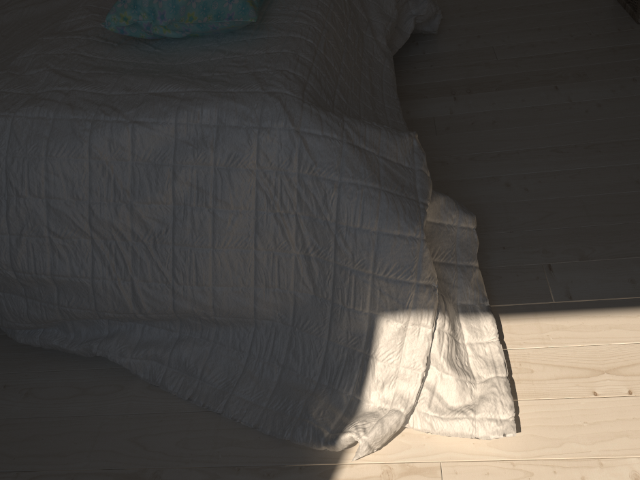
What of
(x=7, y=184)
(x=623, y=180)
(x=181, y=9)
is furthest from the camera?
(x=623, y=180)

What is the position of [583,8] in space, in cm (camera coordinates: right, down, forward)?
(104, -91, 227)

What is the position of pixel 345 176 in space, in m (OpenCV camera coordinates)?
(0.05, -0.12, 1.08)

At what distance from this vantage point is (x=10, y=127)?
1.15 m

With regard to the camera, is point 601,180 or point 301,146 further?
point 601,180

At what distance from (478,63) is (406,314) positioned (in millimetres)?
1307

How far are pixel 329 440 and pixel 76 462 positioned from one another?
499 mm

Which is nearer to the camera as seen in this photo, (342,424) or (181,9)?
(342,424)

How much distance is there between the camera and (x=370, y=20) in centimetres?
181

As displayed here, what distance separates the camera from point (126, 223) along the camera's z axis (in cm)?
117

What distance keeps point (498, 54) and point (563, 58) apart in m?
0.22

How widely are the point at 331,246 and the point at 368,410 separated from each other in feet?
1.00

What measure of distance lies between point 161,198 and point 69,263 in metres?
0.24

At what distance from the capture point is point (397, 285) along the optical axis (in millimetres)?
1091

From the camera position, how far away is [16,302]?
1.29m

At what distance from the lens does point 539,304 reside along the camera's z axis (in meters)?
1.28

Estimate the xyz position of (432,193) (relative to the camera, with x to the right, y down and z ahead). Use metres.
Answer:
(0.23, -0.10, 1.23)

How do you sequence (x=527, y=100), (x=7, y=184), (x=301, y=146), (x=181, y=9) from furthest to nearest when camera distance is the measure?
(x=527, y=100), (x=181, y=9), (x=7, y=184), (x=301, y=146)

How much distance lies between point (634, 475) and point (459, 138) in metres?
1.02

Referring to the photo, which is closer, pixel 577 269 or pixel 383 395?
pixel 383 395

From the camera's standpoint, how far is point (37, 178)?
1147 millimetres

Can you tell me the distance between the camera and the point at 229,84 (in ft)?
3.82

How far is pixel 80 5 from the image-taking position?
1.59 m
